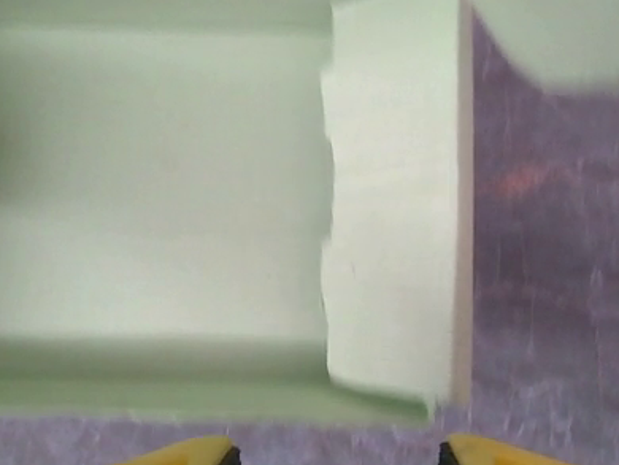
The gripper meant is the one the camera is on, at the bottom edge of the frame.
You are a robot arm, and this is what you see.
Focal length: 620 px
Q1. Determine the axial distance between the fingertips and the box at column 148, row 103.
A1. Approx. 3.9 in

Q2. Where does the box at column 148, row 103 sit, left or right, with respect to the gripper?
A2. Left

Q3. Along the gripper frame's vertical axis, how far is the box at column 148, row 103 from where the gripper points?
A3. Up: 1.1 in

